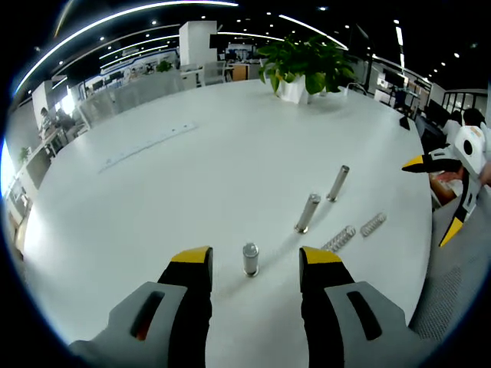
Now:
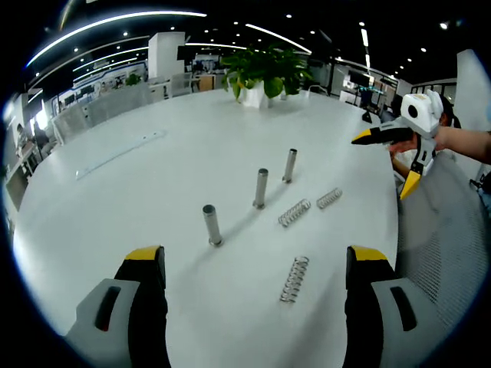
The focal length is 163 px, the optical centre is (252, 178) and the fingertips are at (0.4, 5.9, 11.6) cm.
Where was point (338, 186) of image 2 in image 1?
[382, 210]
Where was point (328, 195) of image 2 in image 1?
[373, 221]
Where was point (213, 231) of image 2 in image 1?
[249, 262]
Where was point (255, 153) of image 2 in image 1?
[294, 157]
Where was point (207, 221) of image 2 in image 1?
[244, 253]
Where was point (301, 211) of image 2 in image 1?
[346, 239]
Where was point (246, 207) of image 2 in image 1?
[286, 229]
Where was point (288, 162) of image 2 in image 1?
[336, 180]
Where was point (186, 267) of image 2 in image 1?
[221, 292]
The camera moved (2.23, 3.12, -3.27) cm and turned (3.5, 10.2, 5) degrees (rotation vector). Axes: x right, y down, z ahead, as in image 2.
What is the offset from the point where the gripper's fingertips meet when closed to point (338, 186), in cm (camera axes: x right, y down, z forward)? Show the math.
Match in image 1: (382, 210)
Lens distortion: too large to triangulate
Depth ≈ 26.7 cm
Right of the camera ≈ 15.8 cm
Down from the camera ≈ 1.5 cm
From the fingertips = (right, down, depth) - fingertips = (15.8, 1.5, 26.7) - (0.4, 5.9, 11.6) = (15.4, -4.4, 15.1) cm
Between the fingers? no
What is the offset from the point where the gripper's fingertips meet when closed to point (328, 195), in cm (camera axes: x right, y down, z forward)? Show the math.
Match in image 1: (373, 221)
Lens distortion: too large to triangulate
Depth ≈ 22.9 cm
Right of the camera ≈ 11.7 cm
Down from the camera ≈ 2.6 cm
From the fingertips = (right, down, depth) - fingertips = (11.7, 2.6, 22.9) - (0.4, 5.9, 11.6) = (11.3, -3.3, 11.3) cm
Between the fingers? no
